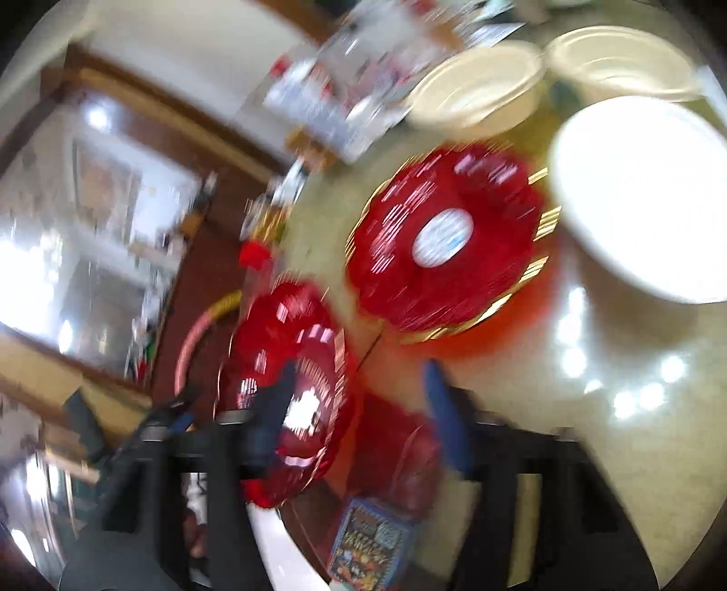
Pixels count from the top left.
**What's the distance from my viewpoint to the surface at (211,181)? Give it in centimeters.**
131.7 cm

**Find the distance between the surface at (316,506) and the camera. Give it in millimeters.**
205 mm

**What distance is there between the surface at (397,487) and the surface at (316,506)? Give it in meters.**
0.110 m

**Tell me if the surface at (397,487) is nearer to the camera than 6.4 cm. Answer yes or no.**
no

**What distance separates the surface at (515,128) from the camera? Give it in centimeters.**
19.4 cm

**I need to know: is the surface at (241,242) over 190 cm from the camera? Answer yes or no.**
no

